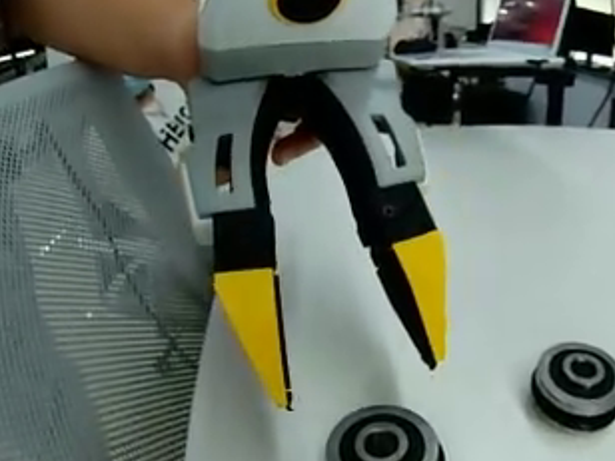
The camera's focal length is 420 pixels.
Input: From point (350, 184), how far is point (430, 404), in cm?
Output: Around 10 centimeters.
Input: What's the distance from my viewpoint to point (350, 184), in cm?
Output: Around 17 centimeters.
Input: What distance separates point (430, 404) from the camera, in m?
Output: Somewhere near 0.17 meters.
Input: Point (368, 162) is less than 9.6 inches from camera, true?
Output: yep
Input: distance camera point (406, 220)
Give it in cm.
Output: It's about 15 centimeters away.
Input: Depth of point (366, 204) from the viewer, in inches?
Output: The camera is 6 inches from point (366, 204).
